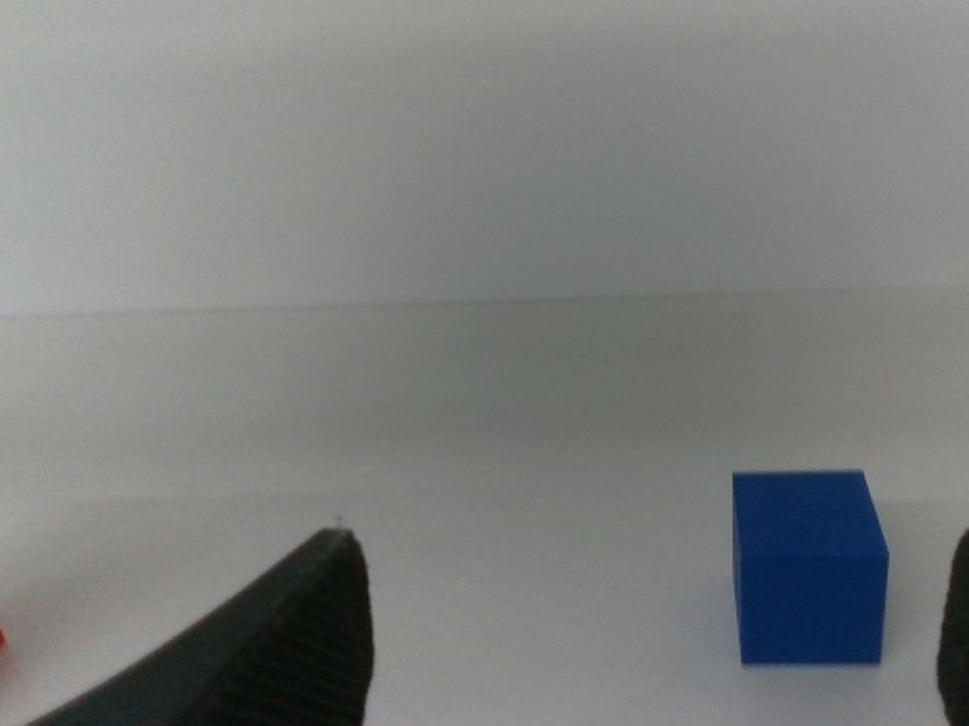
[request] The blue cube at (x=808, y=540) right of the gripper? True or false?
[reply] true
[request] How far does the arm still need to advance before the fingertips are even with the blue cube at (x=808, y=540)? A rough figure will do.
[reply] about 18 cm
